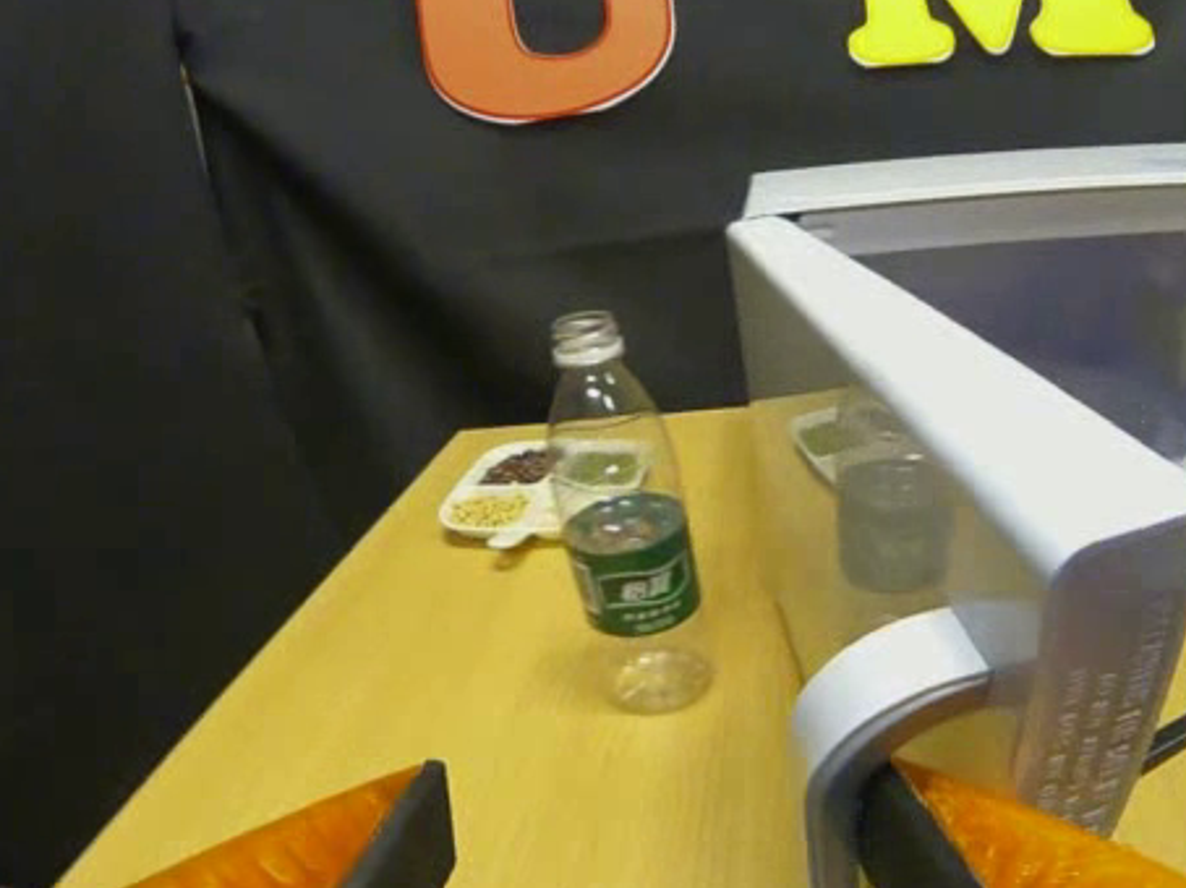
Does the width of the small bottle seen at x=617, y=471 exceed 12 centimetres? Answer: no
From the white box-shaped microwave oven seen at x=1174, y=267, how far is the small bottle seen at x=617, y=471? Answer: about 39.3 centimetres
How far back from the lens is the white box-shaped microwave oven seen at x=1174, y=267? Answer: about 46.5 centimetres
